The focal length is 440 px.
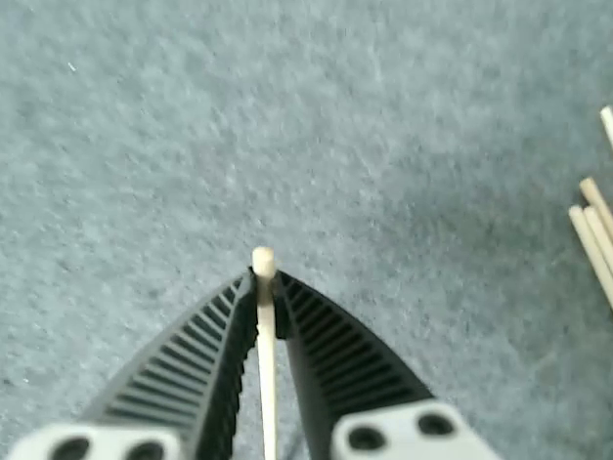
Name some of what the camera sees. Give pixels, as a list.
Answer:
- chopstick (266, 368)

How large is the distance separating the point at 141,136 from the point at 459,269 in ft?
0.623

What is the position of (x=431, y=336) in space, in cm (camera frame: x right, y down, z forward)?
(6.4, 5.4, 22.6)

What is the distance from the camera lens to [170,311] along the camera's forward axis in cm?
24.9

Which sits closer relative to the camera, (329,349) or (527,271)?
(329,349)

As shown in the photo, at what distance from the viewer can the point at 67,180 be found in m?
0.261

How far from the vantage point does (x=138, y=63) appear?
25.5 centimetres

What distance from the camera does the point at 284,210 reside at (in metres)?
0.240

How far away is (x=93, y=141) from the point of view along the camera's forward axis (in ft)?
0.848

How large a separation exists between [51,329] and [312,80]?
20.9cm

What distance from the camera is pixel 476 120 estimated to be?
225 millimetres

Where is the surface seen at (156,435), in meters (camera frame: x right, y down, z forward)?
(-0.024, 0.033, 0.071)

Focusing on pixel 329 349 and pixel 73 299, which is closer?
pixel 329 349

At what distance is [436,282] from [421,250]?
0.059ft

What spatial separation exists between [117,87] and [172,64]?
35 millimetres

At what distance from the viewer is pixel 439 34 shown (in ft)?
0.753

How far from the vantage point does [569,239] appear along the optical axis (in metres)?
0.217

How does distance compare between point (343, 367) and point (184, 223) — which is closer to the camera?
point (343, 367)
